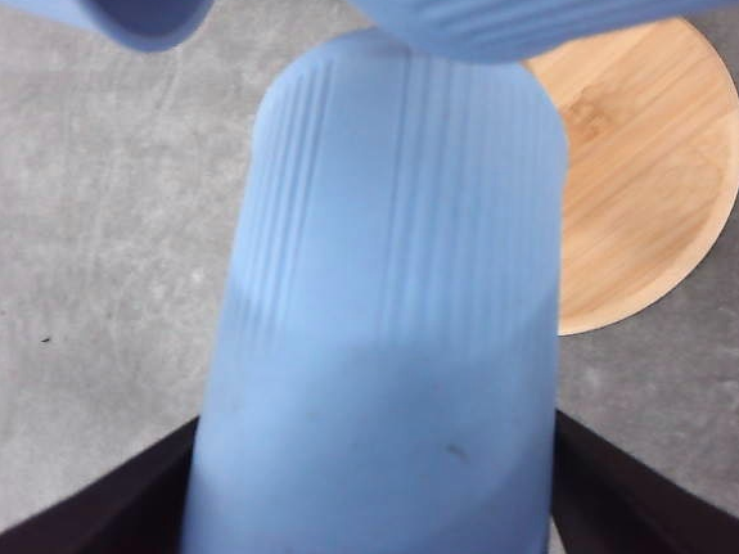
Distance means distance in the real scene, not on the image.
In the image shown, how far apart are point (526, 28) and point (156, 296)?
317 mm

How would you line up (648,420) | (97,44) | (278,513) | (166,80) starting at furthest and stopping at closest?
(97,44) → (166,80) → (648,420) → (278,513)

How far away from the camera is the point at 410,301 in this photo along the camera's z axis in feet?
0.262

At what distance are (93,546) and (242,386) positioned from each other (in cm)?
2.8

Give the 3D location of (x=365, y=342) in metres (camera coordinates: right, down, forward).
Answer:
(-0.001, 0.009, 0.078)

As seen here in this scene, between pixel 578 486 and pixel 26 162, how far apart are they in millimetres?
444

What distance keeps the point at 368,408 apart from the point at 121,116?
36.8cm

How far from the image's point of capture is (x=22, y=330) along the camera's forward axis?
0.401m

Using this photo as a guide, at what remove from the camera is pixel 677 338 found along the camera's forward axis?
0.221m

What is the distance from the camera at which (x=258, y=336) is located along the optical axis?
0.278ft

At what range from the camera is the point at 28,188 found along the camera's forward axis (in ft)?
1.372

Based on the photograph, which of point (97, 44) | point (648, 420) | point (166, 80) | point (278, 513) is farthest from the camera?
point (97, 44)

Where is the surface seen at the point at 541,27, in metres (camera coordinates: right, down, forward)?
(0.021, -0.030, 0.070)

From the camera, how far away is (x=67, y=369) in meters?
0.377

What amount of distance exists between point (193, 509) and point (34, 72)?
448mm

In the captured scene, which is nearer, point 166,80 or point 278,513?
point 278,513

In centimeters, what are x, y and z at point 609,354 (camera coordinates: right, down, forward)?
(9.6, 3.1, 23.1)

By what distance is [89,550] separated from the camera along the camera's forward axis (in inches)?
2.99

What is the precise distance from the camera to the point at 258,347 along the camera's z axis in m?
0.084

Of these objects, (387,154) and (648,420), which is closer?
(387,154)

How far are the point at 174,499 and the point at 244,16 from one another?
0.314 meters

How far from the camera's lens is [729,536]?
7.5 centimetres

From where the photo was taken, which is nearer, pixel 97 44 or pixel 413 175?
pixel 413 175
